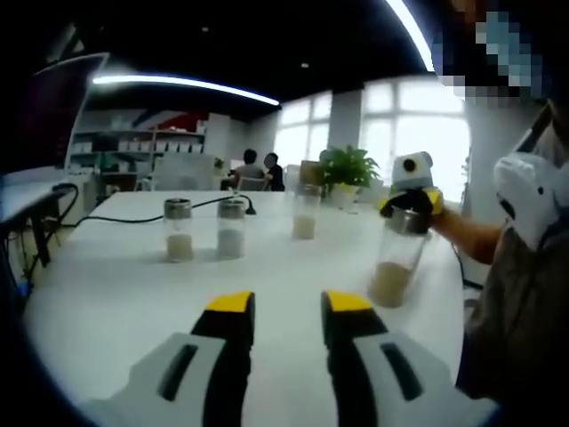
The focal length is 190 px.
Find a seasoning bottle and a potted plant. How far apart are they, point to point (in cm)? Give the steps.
Seasoning bottle: pixel (176, 208), depth ≈ 23.2 cm
Potted plant: pixel (350, 171), depth ≈ 103.9 cm
Gap in the image plane ≈ 57.9 cm
Depth gap = 103.9 - 23.2 = 80.7 cm
Total distance = √(gap in the image plane² + depth gap²) = √(57.9² + 80.7²) = 99.3 cm
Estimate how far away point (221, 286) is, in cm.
21.6
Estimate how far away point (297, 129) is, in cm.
375.3
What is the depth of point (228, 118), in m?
4.77
